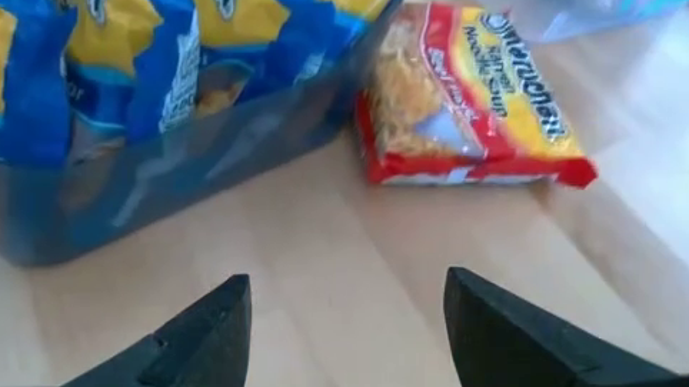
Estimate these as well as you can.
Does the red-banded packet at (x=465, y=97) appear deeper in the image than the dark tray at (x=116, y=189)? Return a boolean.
true

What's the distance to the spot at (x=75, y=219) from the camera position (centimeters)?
Approximately 16.1 centimeters.

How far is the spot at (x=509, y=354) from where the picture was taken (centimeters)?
7.9 centimeters.

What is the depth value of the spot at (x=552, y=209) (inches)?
Estimated at 9.8 inches.

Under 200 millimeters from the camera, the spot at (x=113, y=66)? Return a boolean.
true

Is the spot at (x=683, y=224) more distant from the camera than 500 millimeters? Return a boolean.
false

